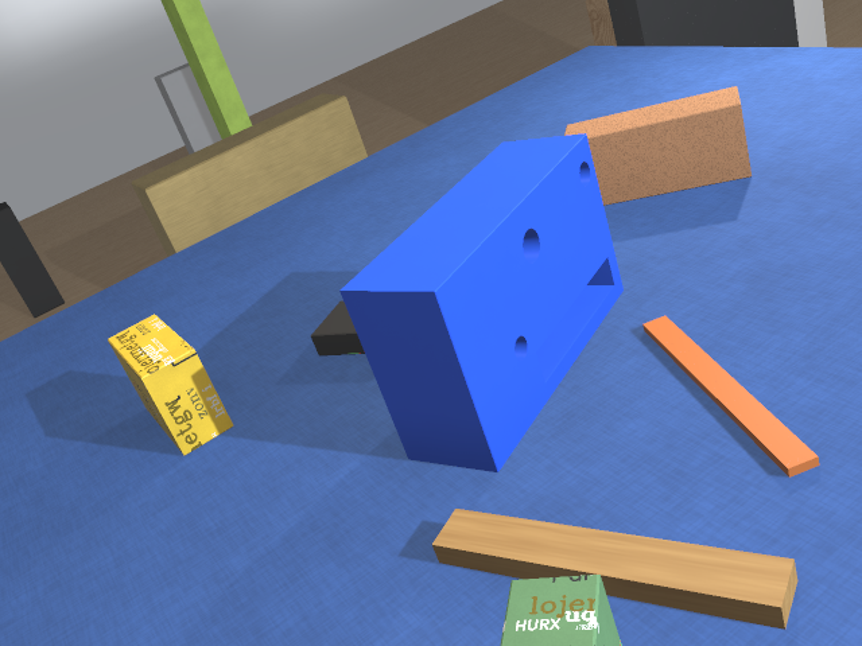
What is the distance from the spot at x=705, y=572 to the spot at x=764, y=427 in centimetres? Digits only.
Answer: 10.0
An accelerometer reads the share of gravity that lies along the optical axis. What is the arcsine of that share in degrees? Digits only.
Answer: 27
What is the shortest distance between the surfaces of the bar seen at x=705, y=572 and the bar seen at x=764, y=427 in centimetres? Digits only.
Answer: 5.8
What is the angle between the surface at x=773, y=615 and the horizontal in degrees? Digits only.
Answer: 90
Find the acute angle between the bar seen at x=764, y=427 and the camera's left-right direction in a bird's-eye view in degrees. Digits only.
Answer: 78
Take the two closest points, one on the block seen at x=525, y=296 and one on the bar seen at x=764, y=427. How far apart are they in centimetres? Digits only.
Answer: 3.1
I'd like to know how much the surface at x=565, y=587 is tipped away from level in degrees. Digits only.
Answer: 0
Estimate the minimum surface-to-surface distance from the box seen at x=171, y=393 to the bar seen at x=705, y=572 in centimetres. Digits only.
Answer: 21.4
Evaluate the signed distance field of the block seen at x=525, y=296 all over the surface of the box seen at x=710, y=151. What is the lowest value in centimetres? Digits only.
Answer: 12.4
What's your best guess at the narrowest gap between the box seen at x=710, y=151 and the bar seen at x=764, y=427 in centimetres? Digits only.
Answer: 19.0
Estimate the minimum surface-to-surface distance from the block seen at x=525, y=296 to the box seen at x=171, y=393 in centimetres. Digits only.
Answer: 14.9
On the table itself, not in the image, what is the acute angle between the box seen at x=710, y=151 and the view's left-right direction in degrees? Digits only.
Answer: 13
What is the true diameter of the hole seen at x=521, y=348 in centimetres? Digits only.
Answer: 1.4
